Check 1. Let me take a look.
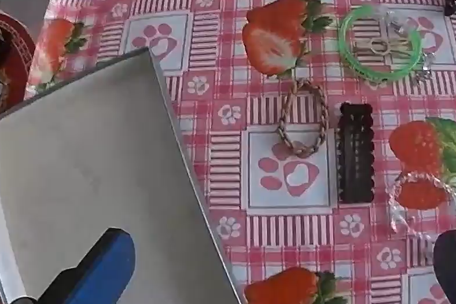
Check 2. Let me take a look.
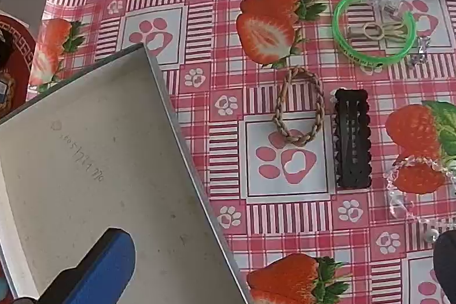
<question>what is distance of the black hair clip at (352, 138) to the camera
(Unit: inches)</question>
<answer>11.3</answer>
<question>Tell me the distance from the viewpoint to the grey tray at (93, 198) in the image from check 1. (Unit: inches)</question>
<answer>11.0</answer>
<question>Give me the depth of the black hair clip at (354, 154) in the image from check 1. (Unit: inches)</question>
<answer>11.2</answer>
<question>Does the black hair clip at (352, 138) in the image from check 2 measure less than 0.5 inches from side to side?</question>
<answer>Nope</answer>
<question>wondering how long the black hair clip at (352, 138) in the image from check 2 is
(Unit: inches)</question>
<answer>3.2</answer>
